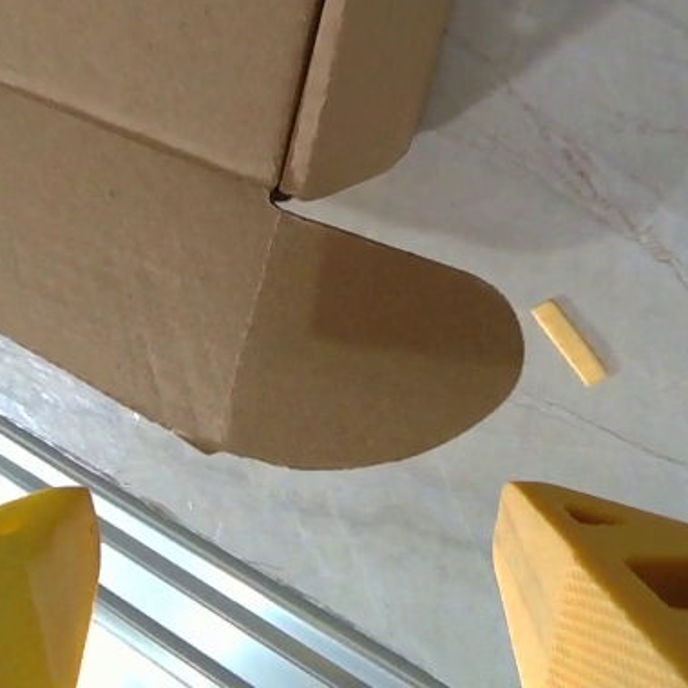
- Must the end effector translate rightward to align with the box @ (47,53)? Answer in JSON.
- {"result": false}
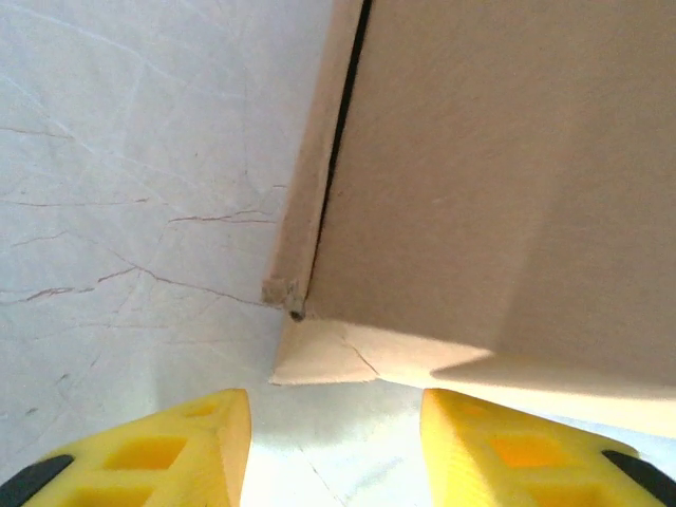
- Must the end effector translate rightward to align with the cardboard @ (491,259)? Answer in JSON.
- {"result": true}
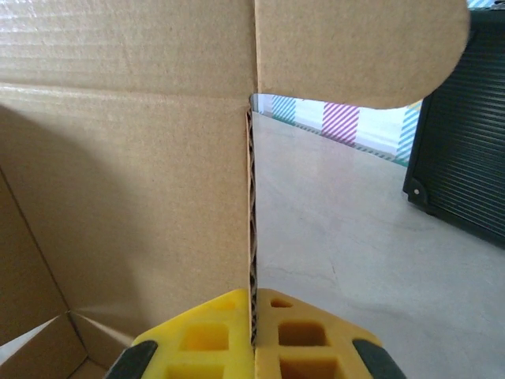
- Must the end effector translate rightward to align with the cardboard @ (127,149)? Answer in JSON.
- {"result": false}
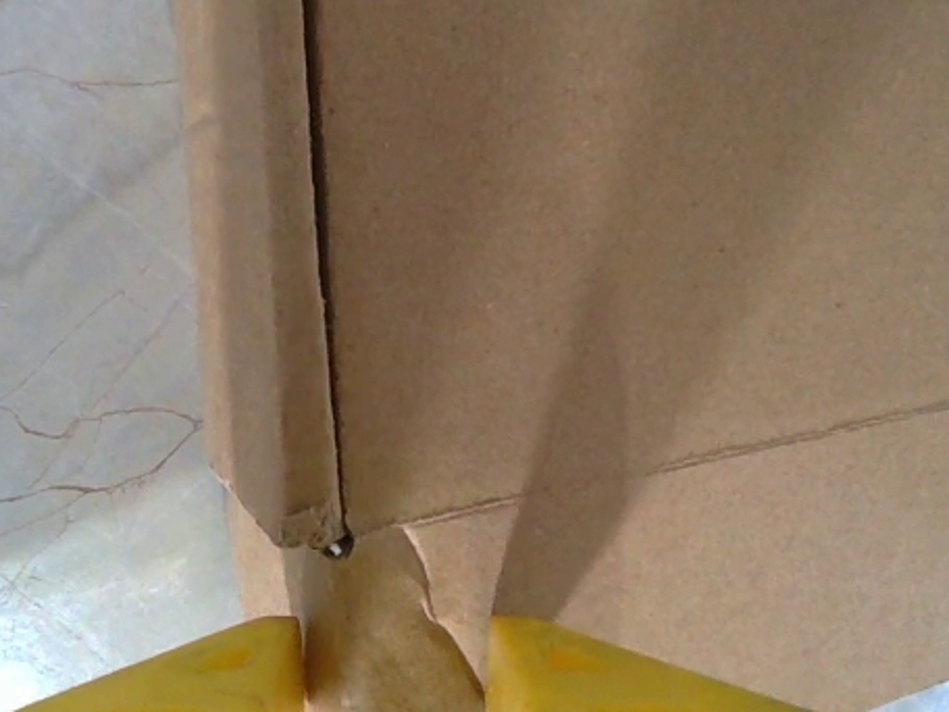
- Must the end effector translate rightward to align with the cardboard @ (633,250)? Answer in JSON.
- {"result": true}
